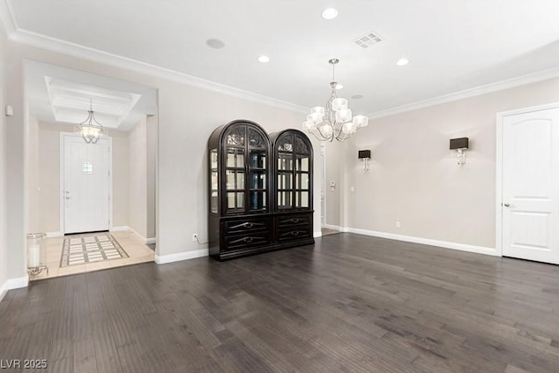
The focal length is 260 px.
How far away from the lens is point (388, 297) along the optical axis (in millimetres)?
2869

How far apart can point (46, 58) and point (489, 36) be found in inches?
216

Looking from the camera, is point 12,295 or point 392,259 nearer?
point 12,295

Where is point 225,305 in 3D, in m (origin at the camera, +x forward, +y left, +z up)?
(2.67, 0.56, -1.23)

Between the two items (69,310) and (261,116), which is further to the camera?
(261,116)

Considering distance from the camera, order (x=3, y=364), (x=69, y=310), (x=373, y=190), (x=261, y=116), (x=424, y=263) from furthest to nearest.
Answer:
(x=373, y=190)
(x=261, y=116)
(x=424, y=263)
(x=69, y=310)
(x=3, y=364)

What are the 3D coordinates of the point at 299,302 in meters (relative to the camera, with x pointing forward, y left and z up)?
(2.73, -0.21, -1.23)

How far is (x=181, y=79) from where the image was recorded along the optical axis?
14.1 feet

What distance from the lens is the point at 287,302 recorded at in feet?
9.02

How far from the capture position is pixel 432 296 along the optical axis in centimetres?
290

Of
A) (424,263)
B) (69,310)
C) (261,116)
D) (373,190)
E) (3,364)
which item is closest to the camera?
(3,364)

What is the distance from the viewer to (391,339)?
2.09m

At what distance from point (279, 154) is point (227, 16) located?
2669 millimetres

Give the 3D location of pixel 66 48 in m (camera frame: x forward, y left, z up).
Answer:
(3.33, 2.75, 1.78)

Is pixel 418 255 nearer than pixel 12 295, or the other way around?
pixel 12 295

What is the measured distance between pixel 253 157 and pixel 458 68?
3.58 metres

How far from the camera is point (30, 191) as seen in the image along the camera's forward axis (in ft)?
18.1

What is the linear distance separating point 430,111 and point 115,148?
8124mm

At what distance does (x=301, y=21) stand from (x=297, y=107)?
3132 millimetres

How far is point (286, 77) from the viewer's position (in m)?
4.36

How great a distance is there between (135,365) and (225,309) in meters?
0.92

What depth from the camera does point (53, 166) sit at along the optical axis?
21.6 ft

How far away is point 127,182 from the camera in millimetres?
7523
